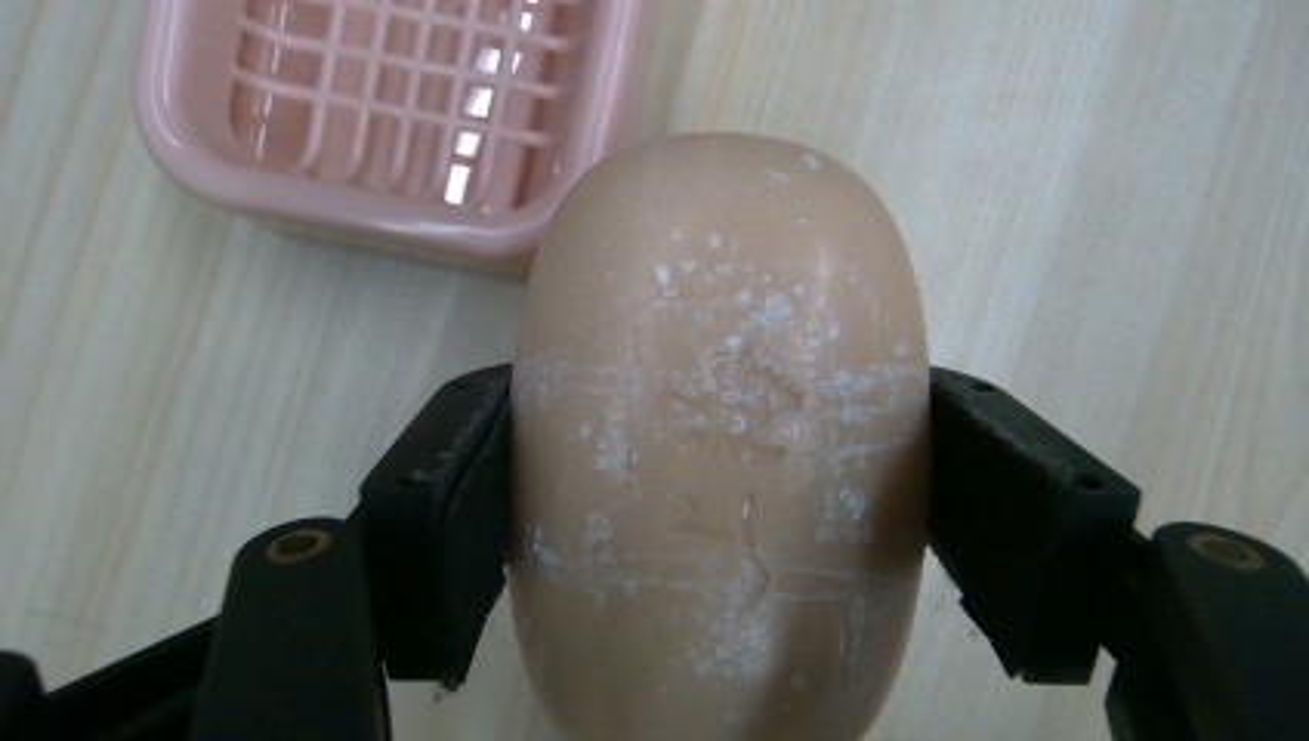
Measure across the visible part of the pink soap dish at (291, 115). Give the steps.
True span ≈ 8.5 cm
Opposite edges: (146, 135), (622, 135)
Span in the image = 622 - 146 = 476 px
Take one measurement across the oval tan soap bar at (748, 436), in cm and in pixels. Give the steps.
True span ≈ 5.1 cm
Opposite edges: (514, 436), (927, 436)
Span in the image = 927 - 514 = 413 px
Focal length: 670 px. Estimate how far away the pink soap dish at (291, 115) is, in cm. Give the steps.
Distance from the camera = focal length * true span / span in the image = 670 * 8.5 / 476 = 12.0 cm
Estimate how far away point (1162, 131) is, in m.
0.154
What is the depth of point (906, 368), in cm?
8.0
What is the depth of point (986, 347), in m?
0.154
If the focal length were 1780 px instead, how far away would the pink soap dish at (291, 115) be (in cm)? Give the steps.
Distance from the camera = focal length * true span / span in the image = 1780 * 8.5 / 476 = 31.8 cm
